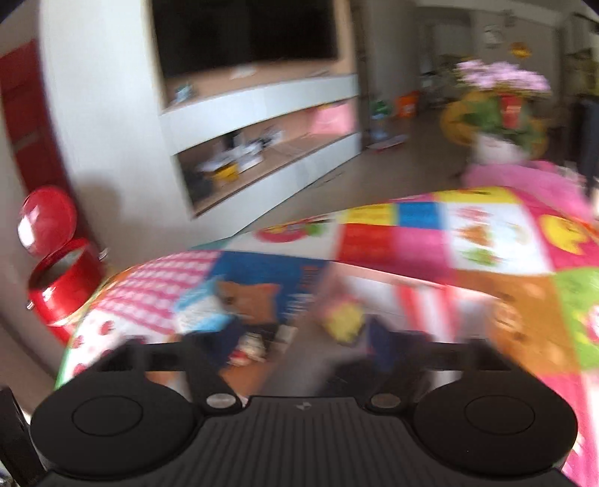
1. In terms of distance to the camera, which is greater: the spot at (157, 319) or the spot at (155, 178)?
the spot at (155, 178)
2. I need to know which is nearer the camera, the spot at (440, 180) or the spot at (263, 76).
the spot at (263, 76)
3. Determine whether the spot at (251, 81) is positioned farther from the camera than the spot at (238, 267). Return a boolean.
true
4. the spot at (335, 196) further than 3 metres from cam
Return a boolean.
false
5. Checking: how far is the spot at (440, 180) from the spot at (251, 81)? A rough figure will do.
1.4 metres
